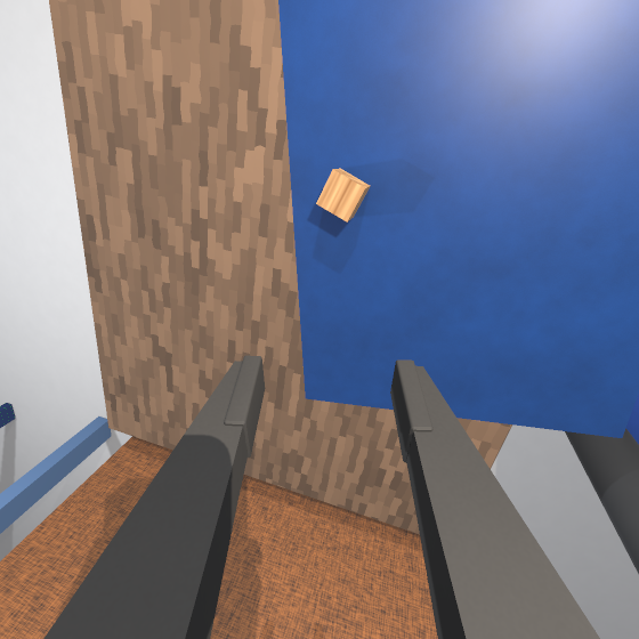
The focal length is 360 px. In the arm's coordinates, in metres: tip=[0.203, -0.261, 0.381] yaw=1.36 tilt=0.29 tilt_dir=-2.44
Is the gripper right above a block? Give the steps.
Block: at (342, 194)
Going straight down, the gripper lands at: (396, 222)
Offset right in the image ≈ -0.048 m
Offset up in the image ≈ 0.027 m
Image right, in the arm's axes = (cos(yaw), sin(yaw)) = (cos(1.36), sin(1.36)) = (0.209, 0.978)
Image up, in the arm's axes = (-sin(yaw), cos(yaw)) = (-0.978, 0.209)
Move = offset right * image right + offset up * image up = -0.048 * (0.209, 0.978) + 0.027 * (-0.978, 0.209) = (-0.036, -0.041) m
New position = tip + move = (0.203, -0.261) + (-0.036, -0.041) = (0.167, -0.302) m
Length of the move = sqrt((-0.036)^2 + (-0.041)^2) = 0.055 m
Lined up (within 0.02 m)? 0.055 >= 0.02, so no
